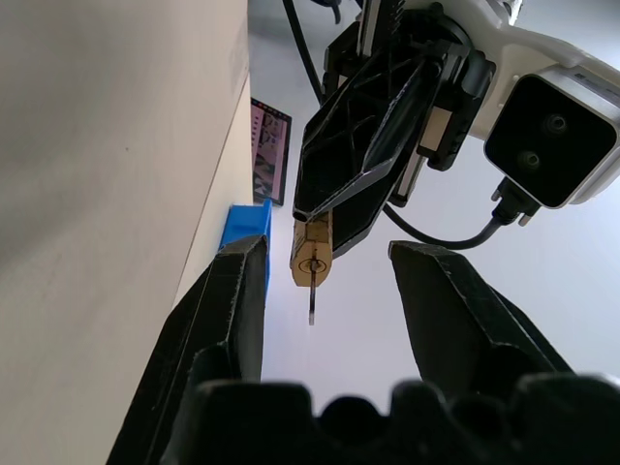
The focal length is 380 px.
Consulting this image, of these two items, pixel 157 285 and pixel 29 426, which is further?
pixel 157 285

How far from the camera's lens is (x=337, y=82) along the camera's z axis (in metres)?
0.151

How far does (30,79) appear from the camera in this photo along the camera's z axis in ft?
0.437

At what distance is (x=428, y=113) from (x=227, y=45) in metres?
0.354

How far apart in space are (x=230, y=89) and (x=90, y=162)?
316 mm

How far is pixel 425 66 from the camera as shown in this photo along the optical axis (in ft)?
0.393

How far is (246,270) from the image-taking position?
0.081 meters

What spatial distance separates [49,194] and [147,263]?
0.123 metres

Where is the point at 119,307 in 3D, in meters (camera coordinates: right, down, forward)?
(-0.117, 0.047, 0.237)

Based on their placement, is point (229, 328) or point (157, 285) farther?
point (157, 285)

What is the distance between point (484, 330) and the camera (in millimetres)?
63

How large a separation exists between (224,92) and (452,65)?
35.9cm

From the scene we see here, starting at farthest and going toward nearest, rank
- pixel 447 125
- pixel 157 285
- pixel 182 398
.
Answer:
pixel 157 285 → pixel 447 125 → pixel 182 398

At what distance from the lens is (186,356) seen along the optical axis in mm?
63

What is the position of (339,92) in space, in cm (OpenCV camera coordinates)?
(1.0, -4.1, 11.0)

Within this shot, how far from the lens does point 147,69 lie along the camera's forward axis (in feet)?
0.753

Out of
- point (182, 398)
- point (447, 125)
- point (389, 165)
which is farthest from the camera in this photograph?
point (447, 125)

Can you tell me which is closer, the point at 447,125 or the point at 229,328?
the point at 229,328

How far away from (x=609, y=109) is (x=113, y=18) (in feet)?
0.693

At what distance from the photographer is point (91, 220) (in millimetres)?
192

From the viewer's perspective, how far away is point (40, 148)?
0.480ft

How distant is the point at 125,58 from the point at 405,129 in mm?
166

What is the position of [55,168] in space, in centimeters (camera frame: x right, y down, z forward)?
(-10.5, -2.7, 15.8)
